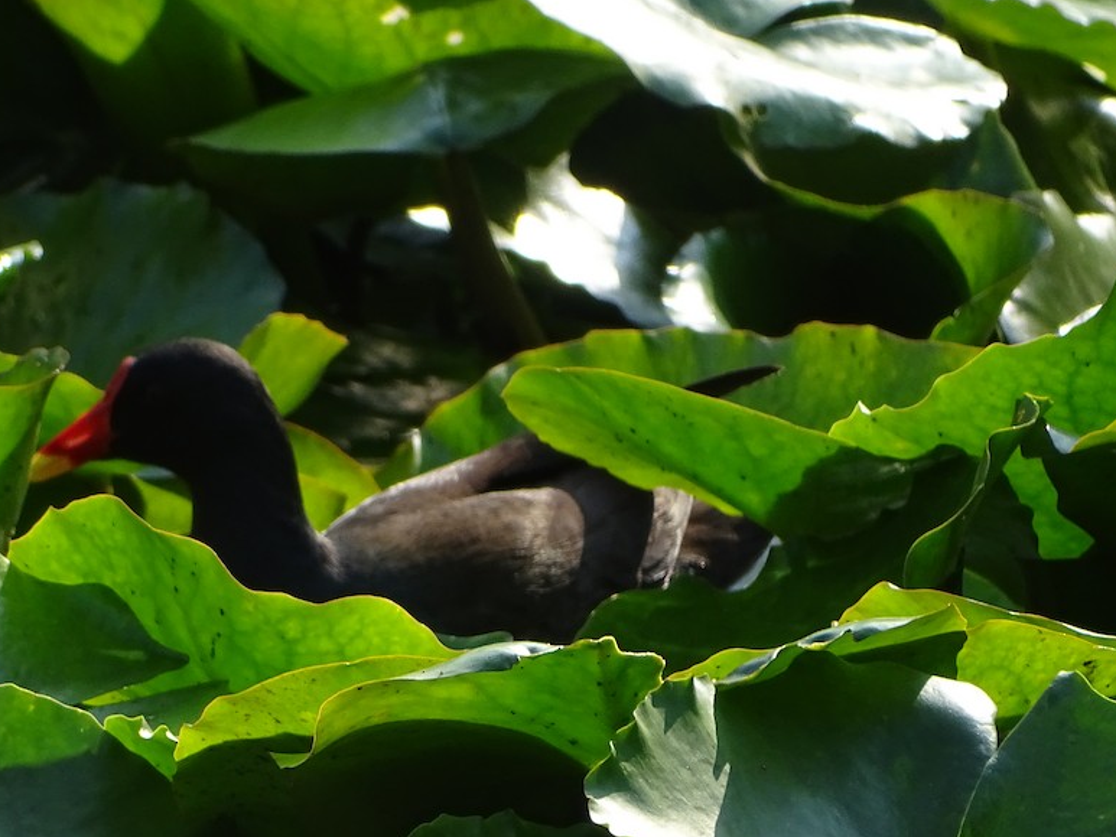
The estimated depth of the moorhen seen at (416,527) from the camera is 4 feet.
